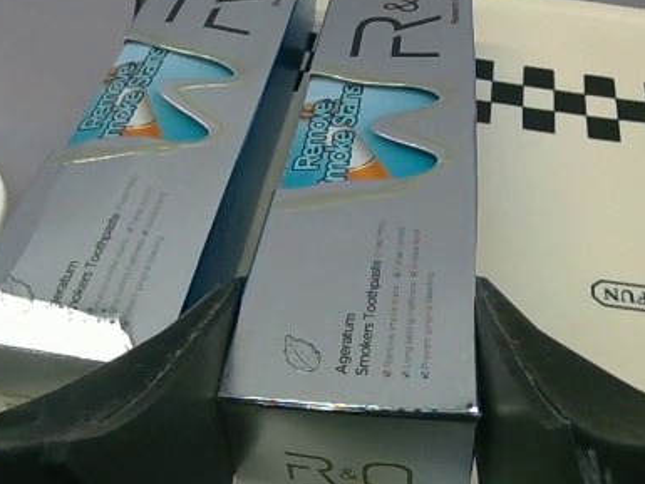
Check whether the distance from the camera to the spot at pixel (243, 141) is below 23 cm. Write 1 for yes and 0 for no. 1
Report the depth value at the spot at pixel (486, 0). 0.286 m
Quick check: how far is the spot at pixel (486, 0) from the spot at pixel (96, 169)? 0.200 m
